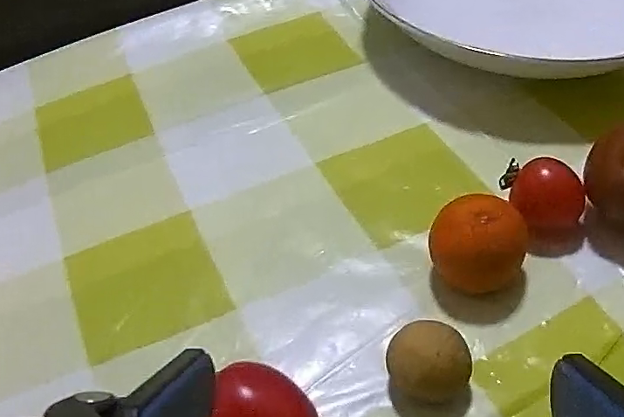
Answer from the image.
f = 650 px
Bucketing x into two bins where bin 0 is the left half, which does the small tan round fruit located at (428, 355) fall in, column 0 or column 1? Column 1.
With x increasing rightward, is the step dx from the image centre to the small tan round fruit located at (428, 355) positive? Yes.
